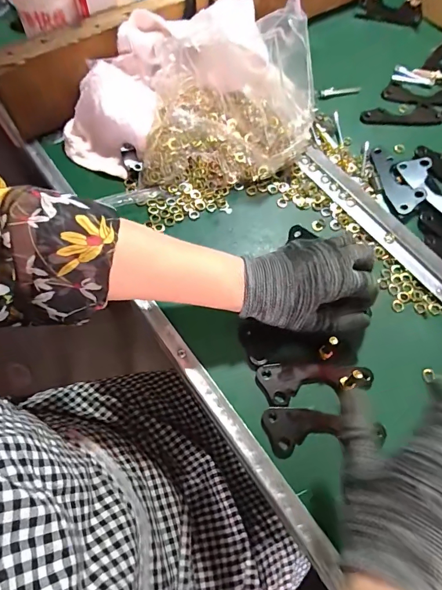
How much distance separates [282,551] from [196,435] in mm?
181

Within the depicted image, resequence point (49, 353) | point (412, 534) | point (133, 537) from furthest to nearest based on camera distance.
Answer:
1. point (49, 353)
2. point (133, 537)
3. point (412, 534)

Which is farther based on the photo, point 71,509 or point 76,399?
point 76,399

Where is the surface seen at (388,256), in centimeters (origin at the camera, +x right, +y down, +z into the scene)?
(19.1, -4.0, 43.2)

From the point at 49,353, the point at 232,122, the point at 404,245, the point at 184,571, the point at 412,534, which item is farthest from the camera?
the point at 49,353

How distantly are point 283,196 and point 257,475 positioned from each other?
0.33 meters

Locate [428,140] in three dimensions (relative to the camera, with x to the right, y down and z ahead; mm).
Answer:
(272, -198, 514)

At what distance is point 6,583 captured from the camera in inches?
6.30

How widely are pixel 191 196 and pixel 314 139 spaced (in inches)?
7.27

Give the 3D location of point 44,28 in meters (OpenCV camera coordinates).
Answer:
(-0.203, -0.301, 0.473)

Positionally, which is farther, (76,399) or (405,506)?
(76,399)

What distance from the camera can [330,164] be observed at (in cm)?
49.8

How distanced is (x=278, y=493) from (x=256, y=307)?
16.5cm

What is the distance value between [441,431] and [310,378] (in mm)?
141

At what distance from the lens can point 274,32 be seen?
423mm

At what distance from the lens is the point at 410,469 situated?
21.8cm

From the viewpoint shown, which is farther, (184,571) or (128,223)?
(184,571)

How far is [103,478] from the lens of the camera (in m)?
0.30

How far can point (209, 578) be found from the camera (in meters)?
0.38

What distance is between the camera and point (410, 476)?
0.21 meters

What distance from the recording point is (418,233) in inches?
17.54

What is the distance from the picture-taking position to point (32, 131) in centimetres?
51.3

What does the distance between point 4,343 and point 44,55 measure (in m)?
0.98
